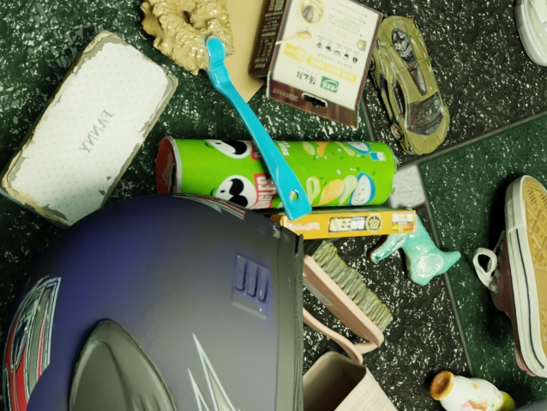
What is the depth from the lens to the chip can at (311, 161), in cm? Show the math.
Edge pixels: (156, 172), (394, 177)
Real size across the line of sight ≈ 23.6 cm
Size in pixels = sqrt((394 - 156)^2 + (177 - 172)^2) = 238 px
Focal length ≈ 790 px
Distance from the camera = focal length * real size / size in pixels = 790 * 23.6 / 238 = 78.3 cm
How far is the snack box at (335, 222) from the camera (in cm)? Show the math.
Edge pixels: (277, 223), (417, 216)
Real size across the line of sight ≈ 14.5 cm
Size in pixels = sqrt((417 - 277)^2 + (223 - 216)^2) = 140 px
Distance from the camera = focal length * real size / size in pixels = 790 * 14.5 / 140 = 81.8 cm
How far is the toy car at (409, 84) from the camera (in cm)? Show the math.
Edge pixels: (384, 17), (429, 153)
Real size across the line of sight ≈ 15.7 cm
Size in pixels = sqrt((429 - 384)^2 + (153 - 17)^2) = 143 px
Distance from the camera = focal length * real size / size in pixels = 790 * 15.7 / 143 = 86.7 cm
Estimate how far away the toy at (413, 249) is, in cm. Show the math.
Edge pixels: (388, 235), (435, 276)
Real size across the line of sight ≈ 7.0 cm
Size in pixels = sqrt((435 - 388)^2 + (276 - 235)^2) = 62 px
Distance from the camera = focal length * real size / size in pixels = 790 * 7.0 / 62 = 89.2 cm
